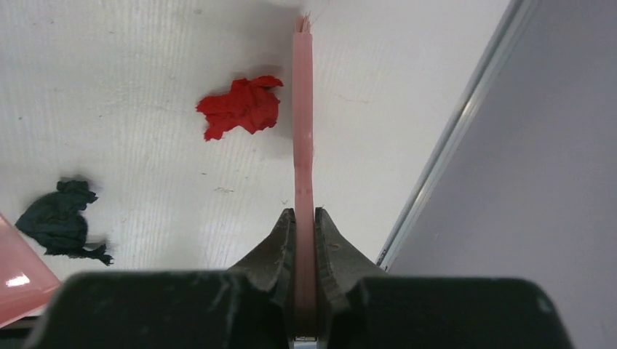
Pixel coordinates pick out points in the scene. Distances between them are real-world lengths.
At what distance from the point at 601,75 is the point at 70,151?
1.365ft

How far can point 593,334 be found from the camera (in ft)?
0.816

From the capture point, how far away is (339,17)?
238 millimetres

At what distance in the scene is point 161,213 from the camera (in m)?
0.283

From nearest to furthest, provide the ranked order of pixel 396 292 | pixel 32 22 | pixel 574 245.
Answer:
pixel 396 292 → pixel 32 22 → pixel 574 245

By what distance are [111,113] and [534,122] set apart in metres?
0.360

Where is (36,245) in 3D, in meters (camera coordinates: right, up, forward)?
(-0.234, -0.062, 0.268)

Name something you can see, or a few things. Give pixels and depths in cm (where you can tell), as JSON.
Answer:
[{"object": "pink hand brush", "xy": [303, 109]}, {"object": "black scrap", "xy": [61, 217], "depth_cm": 25.4}, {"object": "red scrap", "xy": [243, 107], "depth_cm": 23.5}]

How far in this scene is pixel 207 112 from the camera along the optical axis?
0.791 ft

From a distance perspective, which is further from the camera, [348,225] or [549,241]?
[348,225]

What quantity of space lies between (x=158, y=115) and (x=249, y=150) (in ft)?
0.251

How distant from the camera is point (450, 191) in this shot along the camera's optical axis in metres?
0.368

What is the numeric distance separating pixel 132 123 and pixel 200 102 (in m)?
0.054

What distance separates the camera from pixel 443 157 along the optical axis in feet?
1.141

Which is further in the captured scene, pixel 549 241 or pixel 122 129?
pixel 549 241

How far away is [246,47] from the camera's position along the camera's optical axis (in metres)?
0.232

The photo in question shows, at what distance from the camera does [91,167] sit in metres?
0.246

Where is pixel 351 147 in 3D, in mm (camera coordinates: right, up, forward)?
(43, 26, 302)
